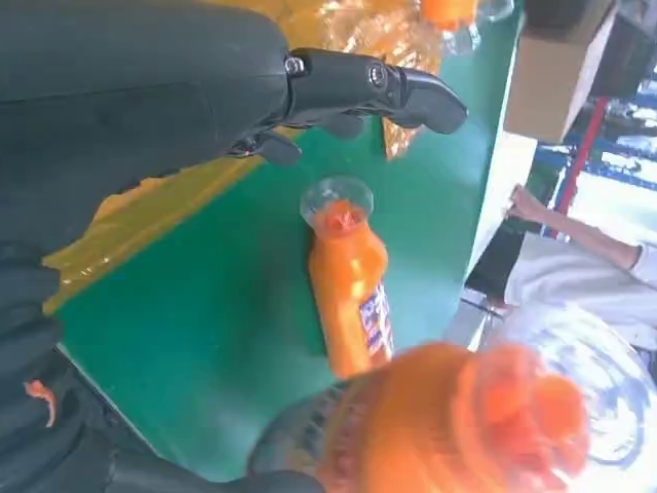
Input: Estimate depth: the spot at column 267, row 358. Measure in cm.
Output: approx. 44.7 cm
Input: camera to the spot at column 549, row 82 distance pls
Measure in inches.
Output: approx. 30.0 in
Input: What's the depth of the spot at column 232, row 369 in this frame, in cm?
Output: approx. 40.1 cm
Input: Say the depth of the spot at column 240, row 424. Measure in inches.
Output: approx. 17.7 in
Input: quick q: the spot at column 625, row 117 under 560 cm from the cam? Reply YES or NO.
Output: YES
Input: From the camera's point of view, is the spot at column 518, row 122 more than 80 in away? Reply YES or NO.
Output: NO
